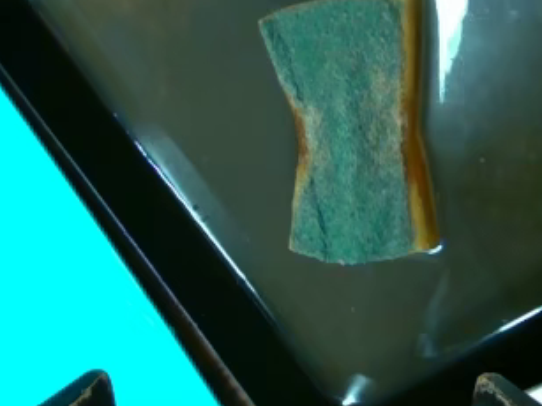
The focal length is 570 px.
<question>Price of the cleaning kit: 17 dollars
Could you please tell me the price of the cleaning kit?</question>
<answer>The cleaning kit's price is 17 dollars.</answer>
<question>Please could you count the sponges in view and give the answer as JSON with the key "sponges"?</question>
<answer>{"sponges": 1}</answer>
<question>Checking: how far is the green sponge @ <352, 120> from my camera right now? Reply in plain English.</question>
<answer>That's 199 millimetres.</answer>
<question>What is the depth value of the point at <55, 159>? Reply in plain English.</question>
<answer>That's 279 millimetres.</answer>
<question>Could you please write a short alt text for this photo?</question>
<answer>A worn scouring sponge lies on a shiny, dark-edged surface, seen from a robot's gripper camera.</answer>
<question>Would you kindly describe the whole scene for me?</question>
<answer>A used sponge with a green scouring side and a yellowish-brown foam edge rests on a glossy, brownish-grey surface with a dark border. A bright cyan area fills the lower left, and the tips of two gripper fingers show along the bottom edge.</answer>
